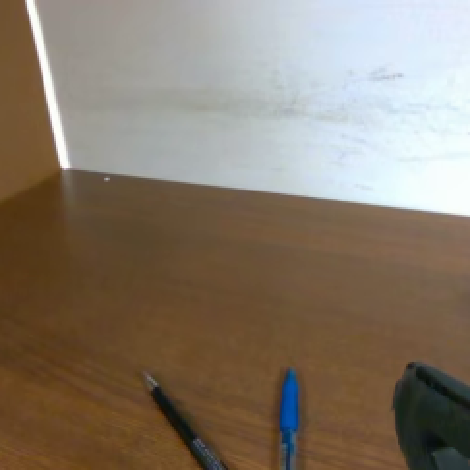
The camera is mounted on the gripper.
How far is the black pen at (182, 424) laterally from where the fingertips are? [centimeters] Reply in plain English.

Seen from the wrist camera, the black pen at (182, 424) is offset from the fingertips by 1.0 cm left.

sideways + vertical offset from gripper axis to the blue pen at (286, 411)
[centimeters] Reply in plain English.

In its own frame, the gripper should go toward the blue pen at (286, 411) by 6.1 cm right and 16.1 cm down.

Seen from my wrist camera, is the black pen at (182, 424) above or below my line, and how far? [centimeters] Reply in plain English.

Seen from the wrist camera, the black pen at (182, 424) sits off the gripper axis vertically, at 16.9 cm down.

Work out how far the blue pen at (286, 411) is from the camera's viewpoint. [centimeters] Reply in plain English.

From the viewpoint of this photo, the blue pen at (286, 411) is 28.6 cm away.

